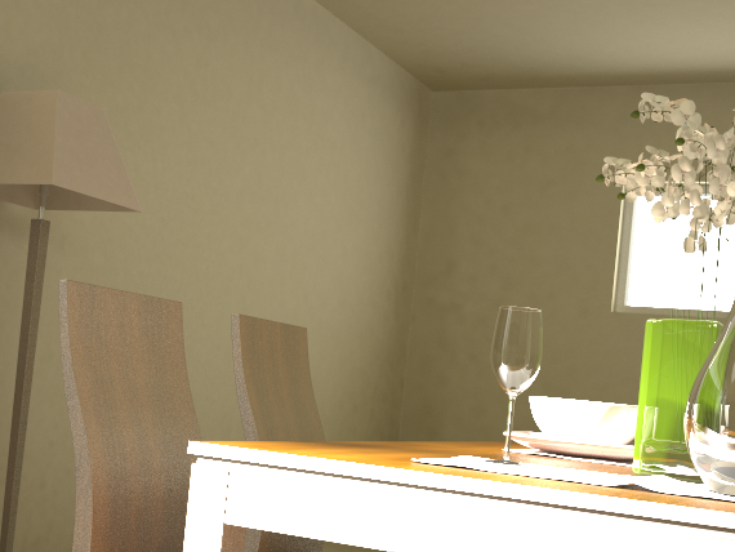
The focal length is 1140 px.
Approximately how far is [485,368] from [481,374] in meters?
0.05

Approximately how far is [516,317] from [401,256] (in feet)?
19.9

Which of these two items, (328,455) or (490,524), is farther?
(328,455)

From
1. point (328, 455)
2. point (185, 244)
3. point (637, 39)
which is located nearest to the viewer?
point (328, 455)

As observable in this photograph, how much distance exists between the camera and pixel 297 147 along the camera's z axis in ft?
20.8

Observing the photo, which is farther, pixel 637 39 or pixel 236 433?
pixel 637 39

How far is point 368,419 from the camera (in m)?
7.38

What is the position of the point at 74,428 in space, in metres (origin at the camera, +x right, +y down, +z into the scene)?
(-0.49, 0.25, 1.87)

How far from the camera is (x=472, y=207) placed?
7.87 m

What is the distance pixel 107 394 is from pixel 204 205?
3.61 m

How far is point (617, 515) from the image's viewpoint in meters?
1.28

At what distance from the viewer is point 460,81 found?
307 inches

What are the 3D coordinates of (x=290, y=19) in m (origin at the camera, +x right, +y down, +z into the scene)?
(-0.41, -1.36, 6.20)

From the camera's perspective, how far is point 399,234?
303 inches

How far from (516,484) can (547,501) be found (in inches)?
1.6

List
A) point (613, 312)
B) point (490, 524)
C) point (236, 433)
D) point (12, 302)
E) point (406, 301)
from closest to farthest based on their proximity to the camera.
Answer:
point (490, 524)
point (12, 302)
point (236, 433)
point (613, 312)
point (406, 301)

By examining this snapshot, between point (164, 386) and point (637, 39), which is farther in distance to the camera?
point (637, 39)

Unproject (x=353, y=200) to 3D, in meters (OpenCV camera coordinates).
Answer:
(-0.08, -0.46, 7.02)

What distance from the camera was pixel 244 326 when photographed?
246 cm

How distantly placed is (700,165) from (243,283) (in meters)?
4.19

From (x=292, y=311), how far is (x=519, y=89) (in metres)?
2.52

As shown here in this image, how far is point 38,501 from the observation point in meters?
4.47

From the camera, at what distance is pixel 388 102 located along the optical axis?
24.4 ft
